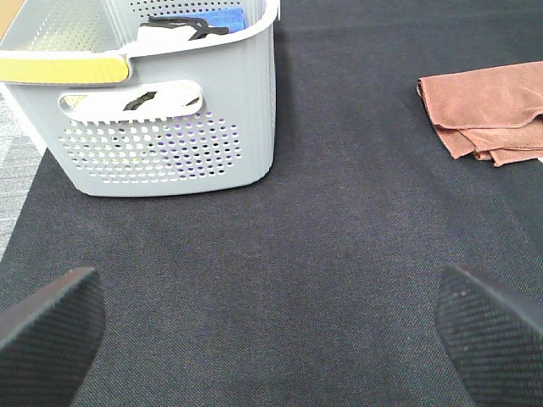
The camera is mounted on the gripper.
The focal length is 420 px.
Operator: I'm trying to figure out if the point at (96,309) or the point at (393,310) is closer to the camera. Which?
Robot: point at (96,309)
Operator: Quick check: how far is the point at (328,51) from the point at (478,164)? Answer in centimeters. Leave out the unit.
Robot: 27.2
Operator: Camera-to-point at (150,389) range? Answer in centimeters. Leave out the unit.
Robot: 32.9
